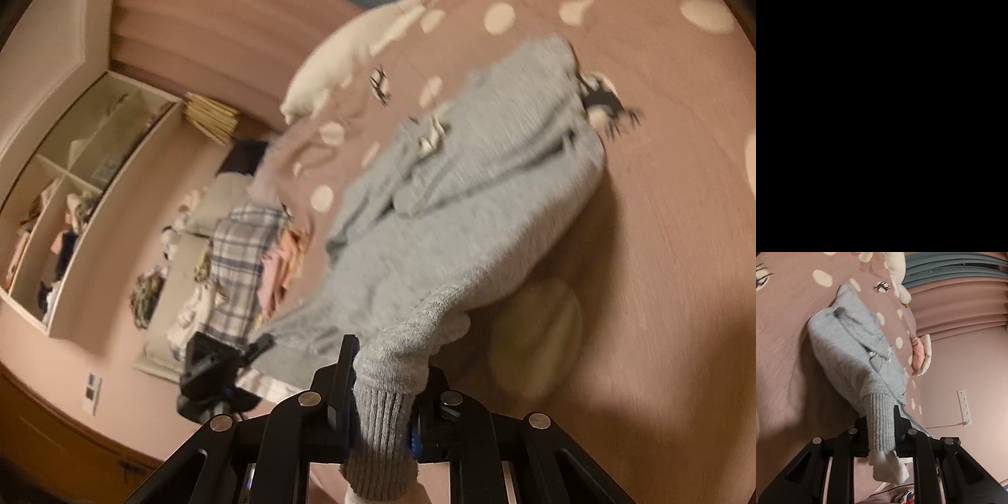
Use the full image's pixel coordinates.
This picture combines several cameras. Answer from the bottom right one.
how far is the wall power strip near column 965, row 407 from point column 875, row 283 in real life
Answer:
133.3 cm
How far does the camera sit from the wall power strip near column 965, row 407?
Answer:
103.2 cm
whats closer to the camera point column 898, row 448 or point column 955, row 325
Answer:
point column 898, row 448
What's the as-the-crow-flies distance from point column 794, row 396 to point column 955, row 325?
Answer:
184.4 cm
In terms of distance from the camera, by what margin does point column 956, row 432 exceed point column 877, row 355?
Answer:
62.8 cm
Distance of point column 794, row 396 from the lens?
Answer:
11.0 cm
